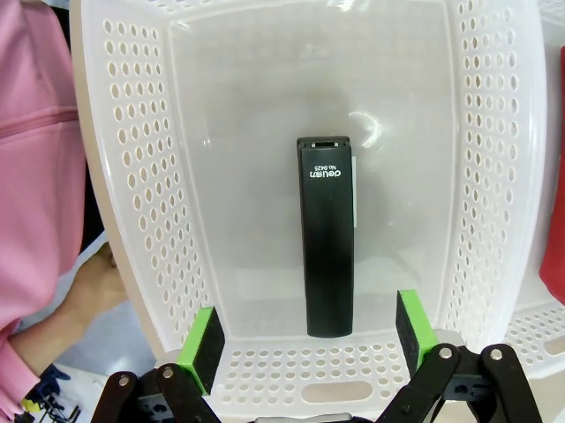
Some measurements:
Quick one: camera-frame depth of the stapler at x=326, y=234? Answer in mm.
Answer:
173 millimeters
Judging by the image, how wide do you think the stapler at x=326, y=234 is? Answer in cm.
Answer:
2.8 centimeters
